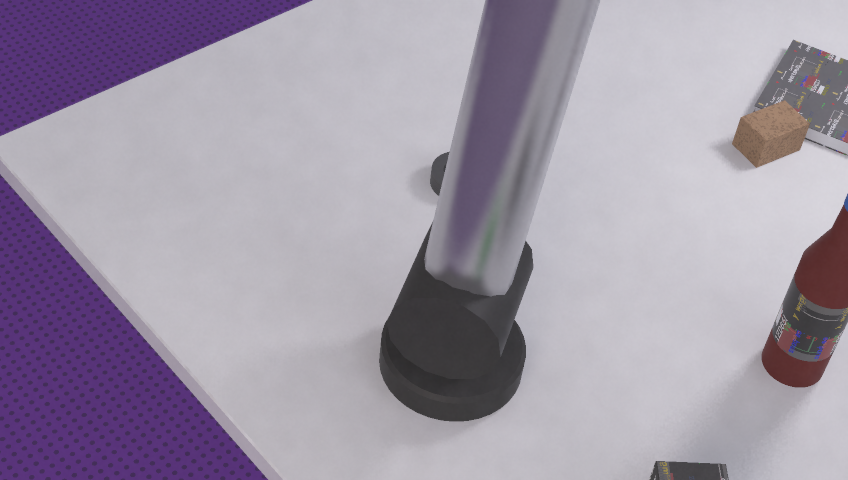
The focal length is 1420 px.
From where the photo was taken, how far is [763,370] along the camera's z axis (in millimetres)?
1353

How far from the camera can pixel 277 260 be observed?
1395 mm

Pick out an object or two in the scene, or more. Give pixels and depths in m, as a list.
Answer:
- box (770, 133): 1.524 m

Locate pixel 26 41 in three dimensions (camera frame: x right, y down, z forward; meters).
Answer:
(-0.748, -0.373, 2.677)

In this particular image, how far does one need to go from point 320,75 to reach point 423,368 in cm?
46.4

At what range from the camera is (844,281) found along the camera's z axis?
1237mm

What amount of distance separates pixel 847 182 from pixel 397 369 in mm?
581

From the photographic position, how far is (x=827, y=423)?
51.82 inches

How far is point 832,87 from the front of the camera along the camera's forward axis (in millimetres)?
1623

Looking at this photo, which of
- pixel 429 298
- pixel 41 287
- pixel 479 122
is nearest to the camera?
pixel 479 122

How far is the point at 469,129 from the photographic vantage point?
1.073 meters

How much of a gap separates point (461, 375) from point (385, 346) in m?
0.087

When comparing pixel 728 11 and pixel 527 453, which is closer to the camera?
pixel 527 453

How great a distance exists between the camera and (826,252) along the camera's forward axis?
123.5cm

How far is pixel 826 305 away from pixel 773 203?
10.71 inches

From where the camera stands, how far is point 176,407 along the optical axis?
2.139m

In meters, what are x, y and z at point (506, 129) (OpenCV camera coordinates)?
(0.061, -0.082, 1.050)

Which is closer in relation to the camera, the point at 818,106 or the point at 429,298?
the point at 429,298
